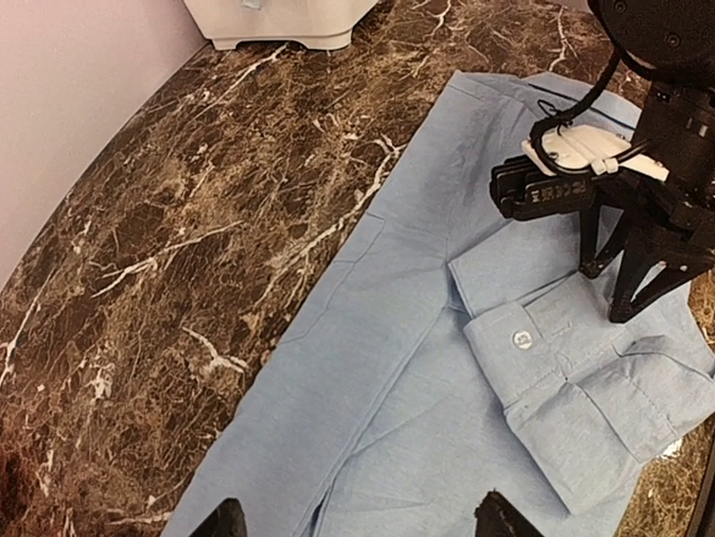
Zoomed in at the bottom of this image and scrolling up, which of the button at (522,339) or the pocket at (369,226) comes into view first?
the button
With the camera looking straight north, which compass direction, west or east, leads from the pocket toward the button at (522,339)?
east
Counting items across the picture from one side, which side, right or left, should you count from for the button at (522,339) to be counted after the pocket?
left
